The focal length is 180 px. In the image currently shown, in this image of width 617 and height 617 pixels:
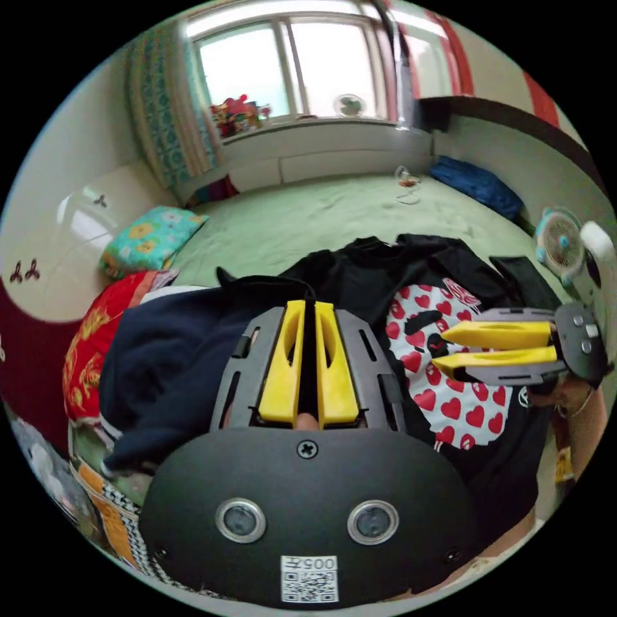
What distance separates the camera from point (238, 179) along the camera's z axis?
3.372 ft

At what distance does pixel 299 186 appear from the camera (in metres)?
0.974

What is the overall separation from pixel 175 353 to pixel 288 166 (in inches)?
53.21

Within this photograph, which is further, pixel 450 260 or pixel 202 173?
pixel 202 173

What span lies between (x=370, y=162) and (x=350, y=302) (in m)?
1.329

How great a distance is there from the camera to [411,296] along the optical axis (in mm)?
350

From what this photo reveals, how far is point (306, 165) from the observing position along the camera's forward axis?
102.2cm

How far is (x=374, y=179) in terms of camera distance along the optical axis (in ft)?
3.062

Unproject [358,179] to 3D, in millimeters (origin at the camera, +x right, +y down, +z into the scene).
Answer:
(305, -866, 955)

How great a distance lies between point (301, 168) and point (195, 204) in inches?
33.92

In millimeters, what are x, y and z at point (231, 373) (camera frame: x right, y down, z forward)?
(-36, 27, 73)

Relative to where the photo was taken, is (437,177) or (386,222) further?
(437,177)

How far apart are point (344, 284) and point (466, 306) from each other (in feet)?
0.923

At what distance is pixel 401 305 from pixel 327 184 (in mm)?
966

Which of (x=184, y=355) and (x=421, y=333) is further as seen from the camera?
(x=421, y=333)

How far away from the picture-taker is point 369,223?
563 millimetres

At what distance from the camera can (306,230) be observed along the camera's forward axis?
0.574 meters

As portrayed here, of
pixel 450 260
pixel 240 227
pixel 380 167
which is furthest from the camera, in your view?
pixel 380 167

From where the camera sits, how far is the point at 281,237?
0.567 meters

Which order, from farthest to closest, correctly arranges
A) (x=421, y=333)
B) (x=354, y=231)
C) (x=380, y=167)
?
(x=380, y=167)
(x=354, y=231)
(x=421, y=333)

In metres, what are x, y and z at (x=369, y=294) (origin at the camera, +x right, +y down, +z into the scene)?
(0.119, -0.039, 0.357)

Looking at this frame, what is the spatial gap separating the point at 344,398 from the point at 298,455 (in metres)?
0.030

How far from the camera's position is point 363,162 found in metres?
1.012
